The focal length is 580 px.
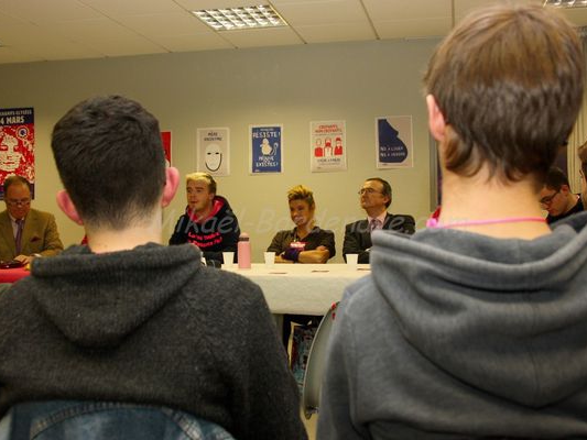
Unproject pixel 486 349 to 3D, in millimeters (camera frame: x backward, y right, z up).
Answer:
(-645, 217, -146)

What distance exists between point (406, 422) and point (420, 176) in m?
5.22

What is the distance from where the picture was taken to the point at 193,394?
33.6 inches

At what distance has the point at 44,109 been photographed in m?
6.64

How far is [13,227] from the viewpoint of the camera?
510 cm

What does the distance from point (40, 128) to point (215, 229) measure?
10.8 feet

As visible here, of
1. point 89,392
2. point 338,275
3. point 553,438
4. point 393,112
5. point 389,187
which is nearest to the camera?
point 553,438

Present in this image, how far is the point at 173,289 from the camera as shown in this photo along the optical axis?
0.86 meters

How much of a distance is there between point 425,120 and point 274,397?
515 centimetres

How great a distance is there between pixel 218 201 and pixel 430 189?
2.21 metres

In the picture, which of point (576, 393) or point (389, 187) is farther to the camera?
point (389, 187)

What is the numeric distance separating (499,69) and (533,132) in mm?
87

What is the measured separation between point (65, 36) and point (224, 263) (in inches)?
129

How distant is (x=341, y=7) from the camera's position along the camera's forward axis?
485 cm

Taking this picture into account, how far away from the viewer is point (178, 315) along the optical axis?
2.84 feet

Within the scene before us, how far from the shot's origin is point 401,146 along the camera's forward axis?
19.0ft

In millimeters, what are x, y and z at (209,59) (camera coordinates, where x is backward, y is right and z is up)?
(-6244, -900, 1726)

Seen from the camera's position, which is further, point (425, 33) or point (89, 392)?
point (425, 33)

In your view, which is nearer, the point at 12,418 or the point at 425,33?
the point at 12,418

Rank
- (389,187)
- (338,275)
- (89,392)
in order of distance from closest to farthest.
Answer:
(89,392) → (338,275) → (389,187)

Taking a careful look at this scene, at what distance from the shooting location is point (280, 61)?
6.07 meters

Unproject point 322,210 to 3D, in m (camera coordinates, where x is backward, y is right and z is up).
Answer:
(-5.97, 0.30, 0.10)

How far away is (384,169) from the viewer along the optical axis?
5.84 metres
